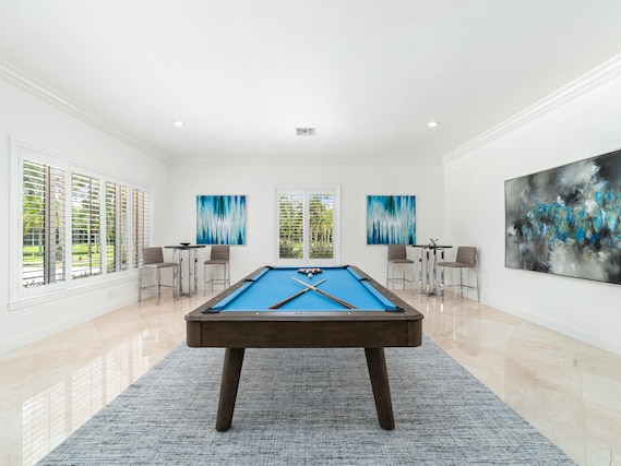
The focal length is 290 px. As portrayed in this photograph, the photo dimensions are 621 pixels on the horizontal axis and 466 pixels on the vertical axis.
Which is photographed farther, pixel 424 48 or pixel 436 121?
pixel 436 121

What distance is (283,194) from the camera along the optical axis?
6.15 meters

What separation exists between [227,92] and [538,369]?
13.3 feet

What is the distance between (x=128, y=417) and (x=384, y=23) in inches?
128

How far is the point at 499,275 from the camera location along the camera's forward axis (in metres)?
4.49

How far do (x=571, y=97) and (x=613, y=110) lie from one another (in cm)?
50

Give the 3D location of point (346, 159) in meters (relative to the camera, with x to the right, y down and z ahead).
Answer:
(0.75, -1.52, 6.02)

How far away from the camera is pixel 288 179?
610 centimetres

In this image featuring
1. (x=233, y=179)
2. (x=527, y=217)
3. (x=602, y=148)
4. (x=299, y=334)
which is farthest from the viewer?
(x=233, y=179)

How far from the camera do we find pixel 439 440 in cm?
161

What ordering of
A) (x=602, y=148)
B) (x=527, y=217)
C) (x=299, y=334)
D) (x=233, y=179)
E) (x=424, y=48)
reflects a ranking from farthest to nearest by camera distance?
(x=233, y=179) > (x=527, y=217) > (x=602, y=148) > (x=424, y=48) > (x=299, y=334)

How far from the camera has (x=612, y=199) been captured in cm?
280

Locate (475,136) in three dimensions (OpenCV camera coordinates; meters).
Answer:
(2.72, -1.58, 4.77)

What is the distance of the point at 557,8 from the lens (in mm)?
2044

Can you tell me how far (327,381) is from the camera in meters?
2.25

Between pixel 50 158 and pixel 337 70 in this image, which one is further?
pixel 50 158

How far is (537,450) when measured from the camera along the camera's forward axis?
5.03 feet

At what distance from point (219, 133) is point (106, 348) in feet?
10.6

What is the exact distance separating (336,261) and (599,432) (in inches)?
181

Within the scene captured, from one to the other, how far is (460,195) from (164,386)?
5545 millimetres

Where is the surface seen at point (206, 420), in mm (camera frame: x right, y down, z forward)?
(-638, 1158, 1794)

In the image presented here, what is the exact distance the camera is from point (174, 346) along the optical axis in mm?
3003

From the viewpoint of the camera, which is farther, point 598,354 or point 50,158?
point 50,158
